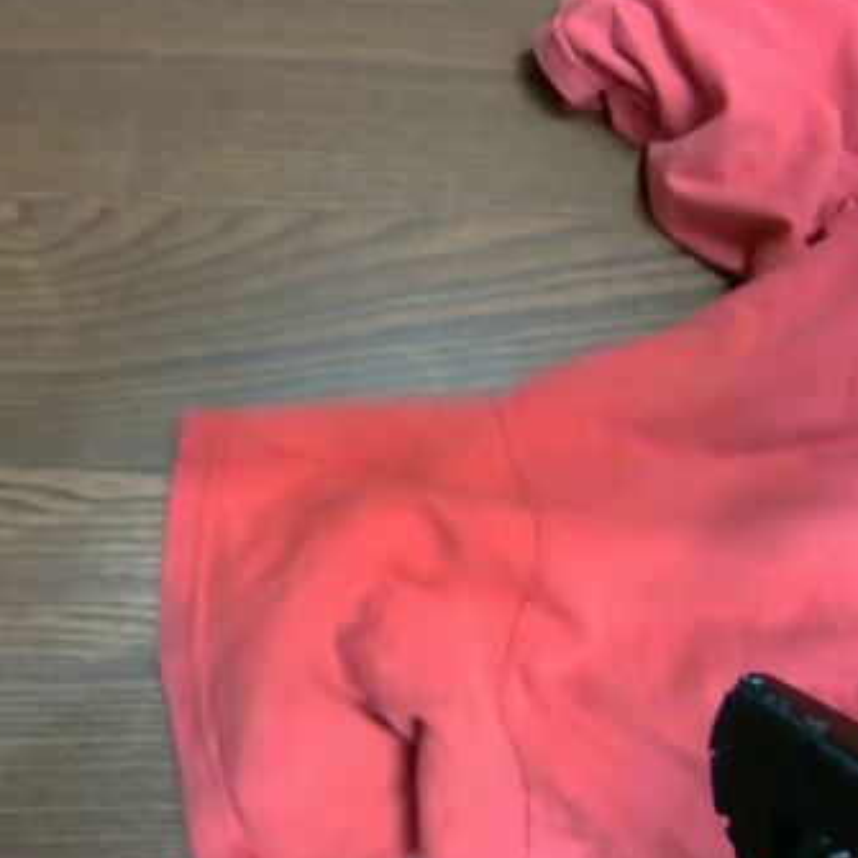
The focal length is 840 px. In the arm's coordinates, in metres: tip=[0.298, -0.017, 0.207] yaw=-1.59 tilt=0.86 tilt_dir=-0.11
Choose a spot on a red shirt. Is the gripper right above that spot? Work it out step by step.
Red shirt: at (813, 495)
Where the gripper would land: (261, 739)
Offset right in the picture ≈ 0.228 m
Offset up in the picture ≈ 0.097 m
Picture right, in the arm's axes = (cos(yaw), sin(yaw)) = (cos(-1.59), sin(-1.59)) = (-0.019, -1.000)
Picture up, in the arm's axes = (-sin(yaw), cos(yaw)) = (1.000, -0.019)
Move = offset right × picture right + offset up × picture up = 0.228 × (-0.019, -1.000) + 0.097 × (1.000, -0.019) = (0.093, -0.230) m
Target = tip + move = (0.298, -0.017) + (0.093, -0.230) = (0.391, -0.247) m
Length of the move = √(0.093² + (-0.230)²) = 0.248 m
Lined up (within 0.02 m)? 0.248 ≥ 0.02, so no
